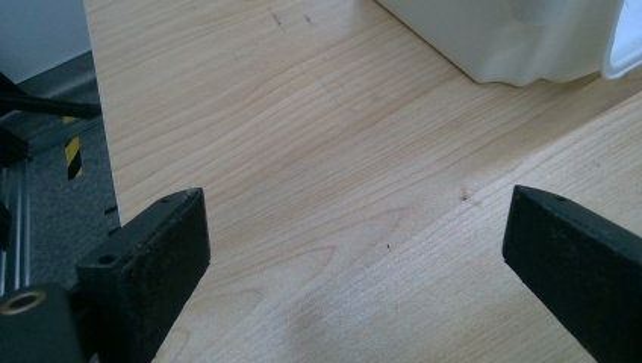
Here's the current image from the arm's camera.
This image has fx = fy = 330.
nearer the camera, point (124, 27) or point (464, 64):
point (464, 64)
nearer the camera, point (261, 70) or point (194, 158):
point (194, 158)
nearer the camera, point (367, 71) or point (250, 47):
point (367, 71)
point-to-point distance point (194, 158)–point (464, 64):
17 cm
